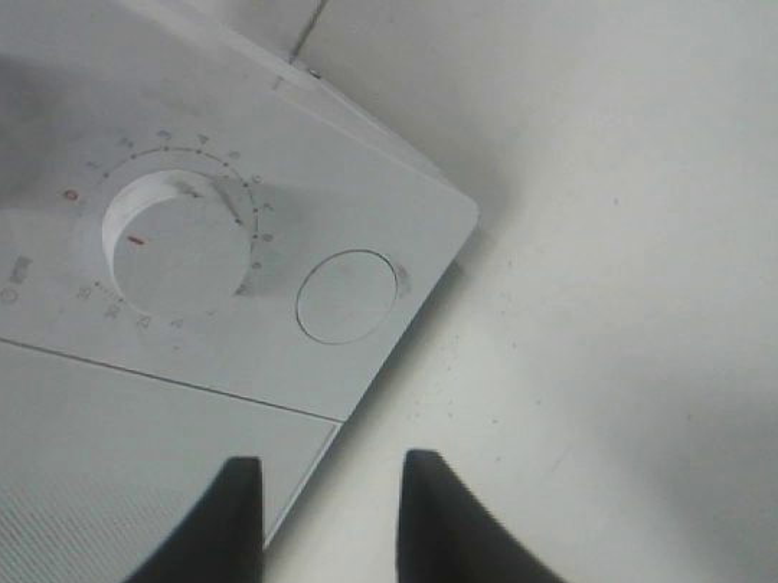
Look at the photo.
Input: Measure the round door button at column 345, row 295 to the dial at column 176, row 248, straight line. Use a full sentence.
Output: As the crow flies, the round door button at column 345, row 295 to the dial at column 176, row 248 is 2.6 in.
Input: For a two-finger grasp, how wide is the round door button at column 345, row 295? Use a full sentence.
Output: The real width of the round door button at column 345, row 295 is roughly 1.4 in.
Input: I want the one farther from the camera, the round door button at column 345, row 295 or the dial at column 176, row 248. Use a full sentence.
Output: Comparing the round door button at column 345, row 295 with the dial at column 176, row 248, the object at greater depth is the round door button.
